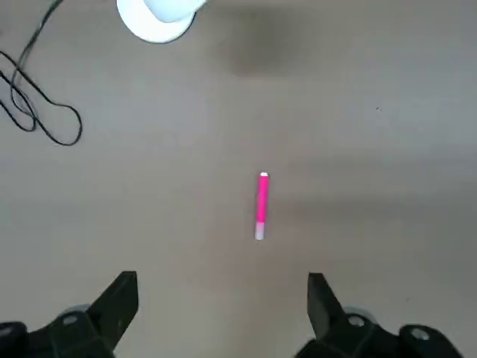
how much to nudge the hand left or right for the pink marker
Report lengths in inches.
Right 1.8 inches
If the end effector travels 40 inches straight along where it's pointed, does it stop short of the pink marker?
Nope
